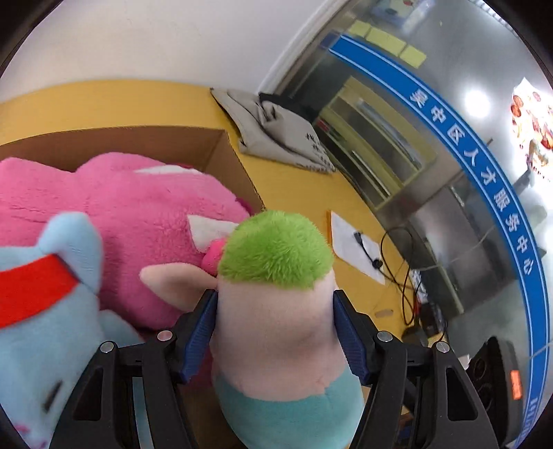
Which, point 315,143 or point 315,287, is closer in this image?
point 315,287

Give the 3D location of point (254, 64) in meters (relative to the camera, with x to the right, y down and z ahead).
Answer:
(-0.067, -0.612, 0.573)

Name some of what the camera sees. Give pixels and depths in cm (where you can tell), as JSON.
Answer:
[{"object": "big pink plush toy", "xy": [131, 214]}, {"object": "red band", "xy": [38, 289]}, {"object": "brown cardboard box", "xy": [238, 165], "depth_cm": 21.1}, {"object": "yellow table", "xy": [297, 186], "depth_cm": 44.2}]

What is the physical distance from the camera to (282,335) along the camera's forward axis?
3.37 inches

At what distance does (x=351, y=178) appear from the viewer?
683mm

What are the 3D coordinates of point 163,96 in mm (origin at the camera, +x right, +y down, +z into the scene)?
(-269, -340, 384)

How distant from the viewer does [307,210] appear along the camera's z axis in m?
0.405

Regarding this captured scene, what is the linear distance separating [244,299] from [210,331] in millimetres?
25

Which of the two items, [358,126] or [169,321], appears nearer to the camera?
[169,321]

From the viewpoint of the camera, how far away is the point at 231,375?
0.292ft

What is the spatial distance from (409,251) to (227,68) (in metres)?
0.858

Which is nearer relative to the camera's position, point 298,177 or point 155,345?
point 155,345

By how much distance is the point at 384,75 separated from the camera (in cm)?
48.2

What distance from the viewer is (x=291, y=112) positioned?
58.3 cm

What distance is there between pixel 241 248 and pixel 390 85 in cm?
74.7

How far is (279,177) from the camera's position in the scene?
1.389 ft

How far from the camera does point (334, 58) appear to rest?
577 mm

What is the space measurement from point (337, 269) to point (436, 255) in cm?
44.4
